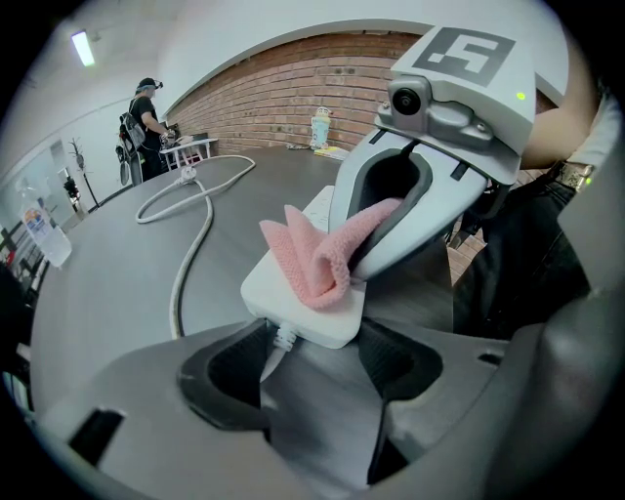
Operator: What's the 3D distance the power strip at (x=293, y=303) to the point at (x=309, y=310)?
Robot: Around 1.1cm
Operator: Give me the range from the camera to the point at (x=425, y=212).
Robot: Around 8.3cm
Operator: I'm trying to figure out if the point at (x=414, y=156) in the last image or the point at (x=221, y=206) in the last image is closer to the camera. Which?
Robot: The point at (x=414, y=156) in the last image
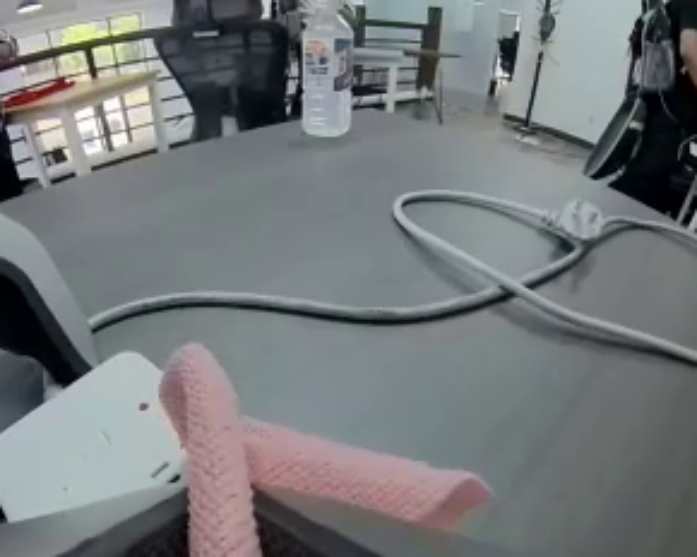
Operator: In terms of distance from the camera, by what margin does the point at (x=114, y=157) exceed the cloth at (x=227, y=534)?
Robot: Around 245.5cm
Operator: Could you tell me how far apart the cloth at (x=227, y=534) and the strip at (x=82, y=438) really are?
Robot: Around 8.0cm
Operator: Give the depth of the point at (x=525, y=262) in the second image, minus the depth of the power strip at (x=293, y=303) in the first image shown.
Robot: 21.4cm
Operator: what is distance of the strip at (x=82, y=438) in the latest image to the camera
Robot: Around 10.3cm
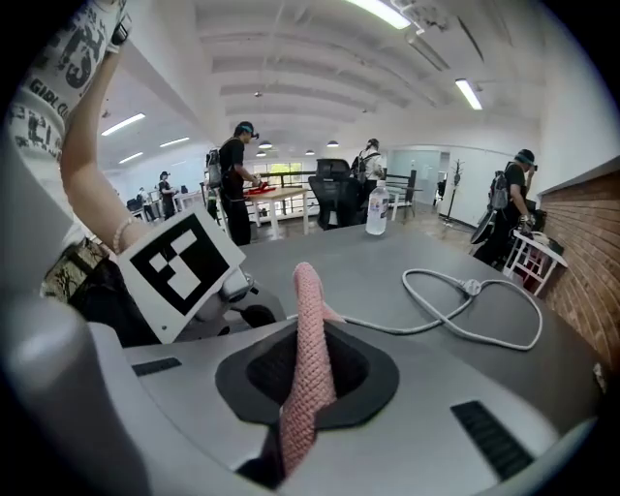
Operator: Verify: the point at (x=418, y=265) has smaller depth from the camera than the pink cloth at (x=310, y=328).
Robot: No
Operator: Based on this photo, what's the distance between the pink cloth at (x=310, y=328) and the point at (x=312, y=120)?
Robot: Around 567.3cm
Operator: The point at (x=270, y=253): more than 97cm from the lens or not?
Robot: No
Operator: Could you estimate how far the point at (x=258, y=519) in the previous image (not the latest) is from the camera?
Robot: Around 7.6cm
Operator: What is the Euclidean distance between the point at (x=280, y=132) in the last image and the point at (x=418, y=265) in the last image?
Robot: Around 541.0cm
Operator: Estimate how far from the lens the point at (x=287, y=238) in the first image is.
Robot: Around 12.4cm
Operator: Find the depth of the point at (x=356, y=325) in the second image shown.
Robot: Around 22.1cm
